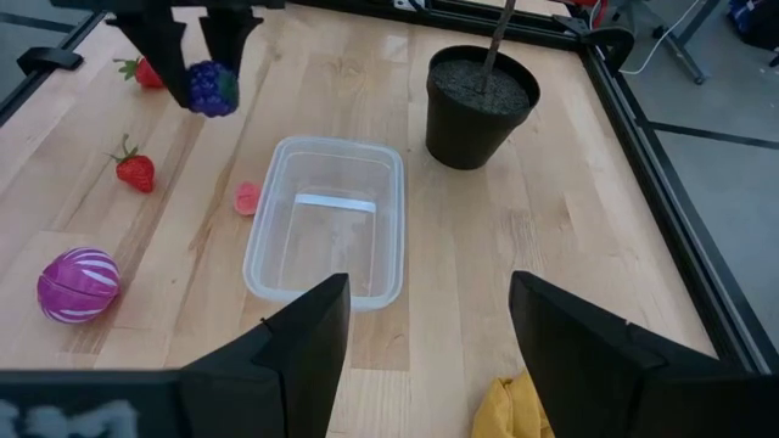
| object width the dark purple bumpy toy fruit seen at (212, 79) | 39mm |
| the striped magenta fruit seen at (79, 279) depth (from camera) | 275mm |
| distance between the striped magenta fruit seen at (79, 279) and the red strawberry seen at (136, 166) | 128mm |
